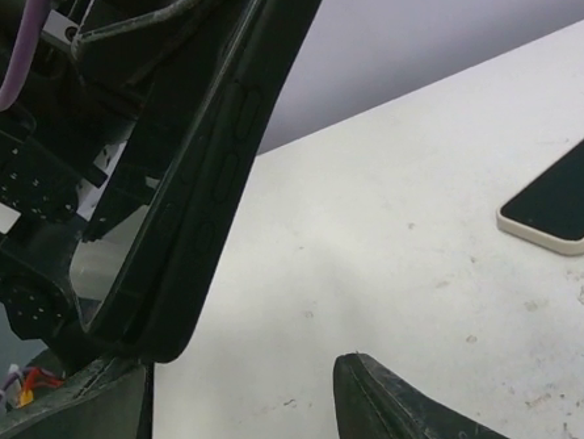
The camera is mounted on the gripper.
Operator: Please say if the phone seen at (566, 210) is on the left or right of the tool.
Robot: right
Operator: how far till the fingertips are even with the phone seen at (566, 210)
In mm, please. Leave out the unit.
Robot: 229
